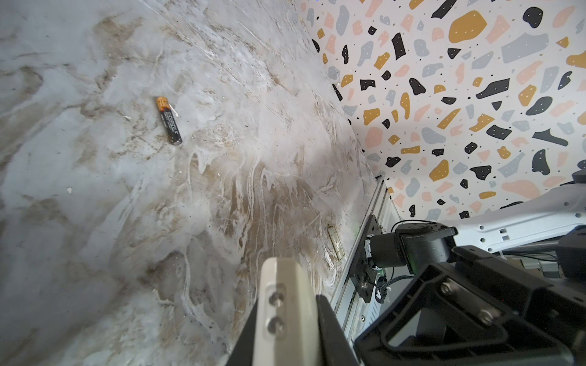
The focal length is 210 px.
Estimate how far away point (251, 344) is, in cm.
6.5
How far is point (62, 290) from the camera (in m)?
0.13
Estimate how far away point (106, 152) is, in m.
0.16
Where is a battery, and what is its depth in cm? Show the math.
Position in the image: (163, 104)
Edge pixels: (160, 97), (177, 144)
Span in the image = sqrt((177 - 160)^2 + (144 - 97)^2) = 50 px
Real span ≈ 4.5 cm
Depth = focal length * real span / span in the image = 210 * 4.5 / 50 = 18.9 cm
